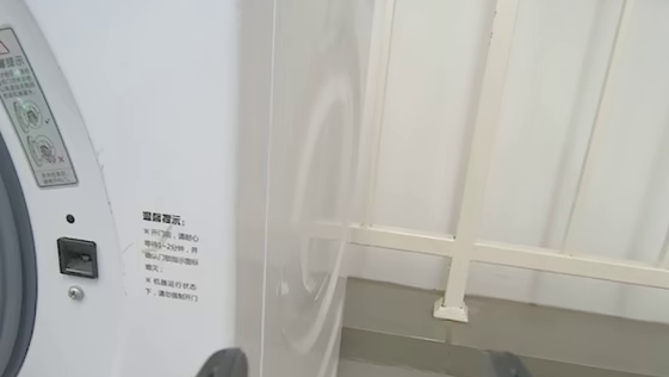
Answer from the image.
1. Find the distance between the point at (617, 10) and the camera. Answer in meters. Tell me briefly.
The point at (617, 10) sits about 1.23 m away.
2. Find the distance between the point at (450, 271) and the camera. Answer in meters. Tell me briefly.
The point at (450, 271) sits about 1.27 m away.
3. Find the distance between the point at (169, 10) and the camera. Answer in meters. Tell me briefly.
The point at (169, 10) sits about 0.28 m away.
4. Find the distance between the point at (128, 98) and the camera. Answer in meters. Tell me briefly.
The point at (128, 98) sits about 0.29 m away.
5. Find the distance between the point at (578, 338) and the camera. Answer in meters. Tell me briefly.
The point at (578, 338) sits about 1.23 m away.
6. Find the distance between the point at (509, 162) and the camera. Answer in meters. Tell me briefly.
The point at (509, 162) sits about 1.31 m away.
7. how far apart the point at (509, 162) and the point at (174, 87)
Answer in meters. Tell me briefly.
~1.12 m
